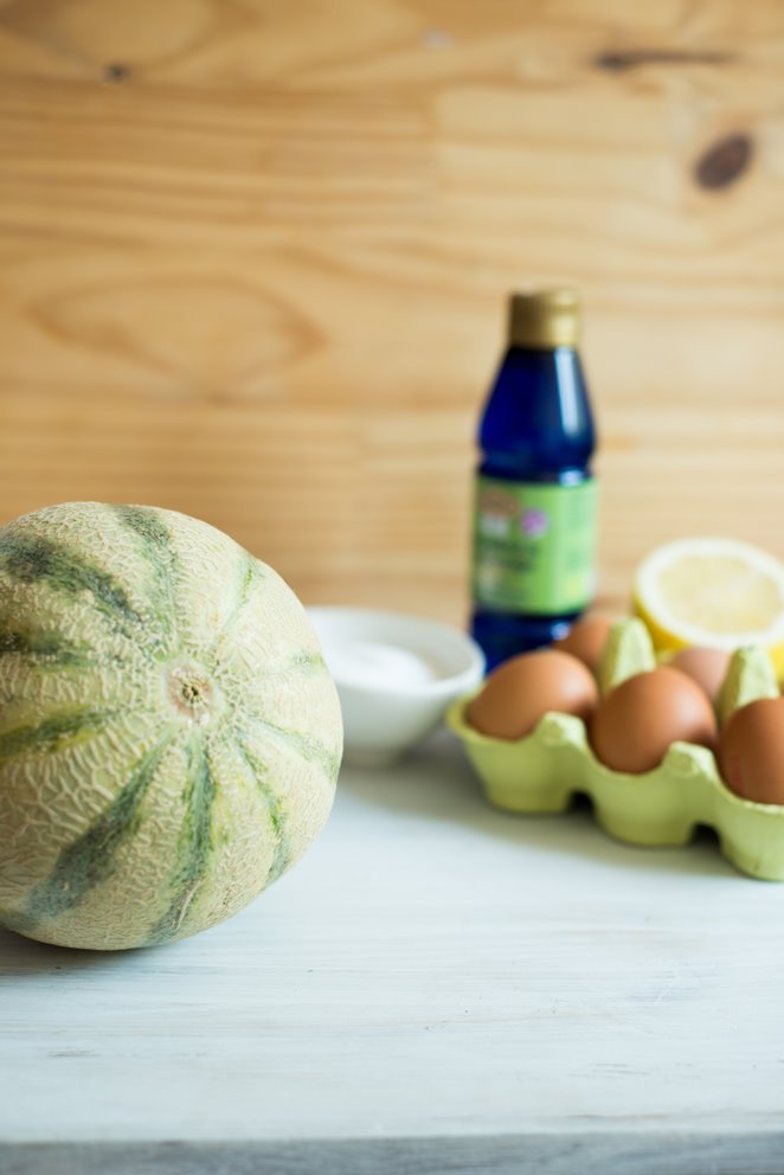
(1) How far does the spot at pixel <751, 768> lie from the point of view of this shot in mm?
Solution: ~651mm.
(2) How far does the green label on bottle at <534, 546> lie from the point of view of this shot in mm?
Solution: ~775mm.
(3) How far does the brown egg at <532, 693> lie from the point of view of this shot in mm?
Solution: ~700mm.
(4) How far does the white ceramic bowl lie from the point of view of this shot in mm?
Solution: ~740mm.
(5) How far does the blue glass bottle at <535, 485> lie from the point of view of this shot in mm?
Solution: ~766mm.
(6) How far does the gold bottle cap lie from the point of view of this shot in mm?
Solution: ~762mm.
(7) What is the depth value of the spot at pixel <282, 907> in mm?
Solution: ~637mm.
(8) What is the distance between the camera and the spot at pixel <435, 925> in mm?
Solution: ~630mm.
